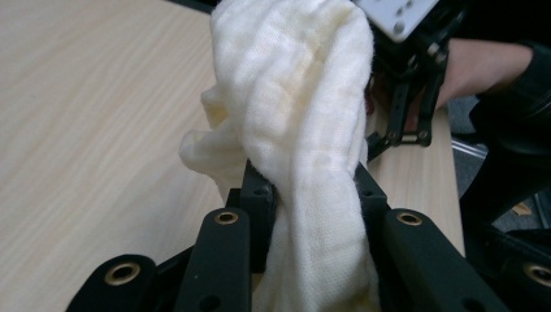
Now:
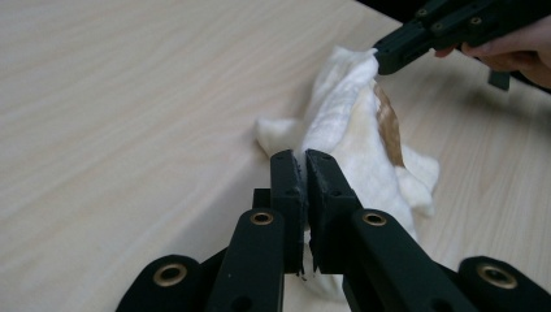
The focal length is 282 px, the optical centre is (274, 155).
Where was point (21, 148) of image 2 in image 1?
out of view
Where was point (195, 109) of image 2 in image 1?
[75, 222]
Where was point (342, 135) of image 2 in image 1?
hidden
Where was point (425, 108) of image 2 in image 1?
hidden
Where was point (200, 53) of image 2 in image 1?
[67, 142]
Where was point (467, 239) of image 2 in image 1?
hidden
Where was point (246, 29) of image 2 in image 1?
[118, 91]
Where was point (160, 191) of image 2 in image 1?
out of view
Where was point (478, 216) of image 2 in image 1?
hidden
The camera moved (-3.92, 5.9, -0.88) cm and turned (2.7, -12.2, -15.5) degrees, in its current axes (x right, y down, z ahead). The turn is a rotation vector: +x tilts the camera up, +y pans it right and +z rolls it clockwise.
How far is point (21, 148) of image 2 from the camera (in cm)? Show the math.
In image 1: out of view, so can't triangulate
Estimated depth ≈ 17.9 cm
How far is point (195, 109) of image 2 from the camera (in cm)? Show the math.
In image 1: (75, 222)
Lens distortion: small
With the camera's turn undone = (75, 222) rotated by (-2.7, 12.2, 15.5) degrees = (142, 185)
Disparity in y = 185 - 109 = 76 px
Pixels from centre = 185 - 155 = 30 px
Depth = (focal length · move down - pixels from centre · move ahead) / disparity = (282 · 5.9 - 30 · (-0.88)) / 76 = (1663.8 - (-26.4)) / 76 = 1690.2 / 76 = 22.2 cm
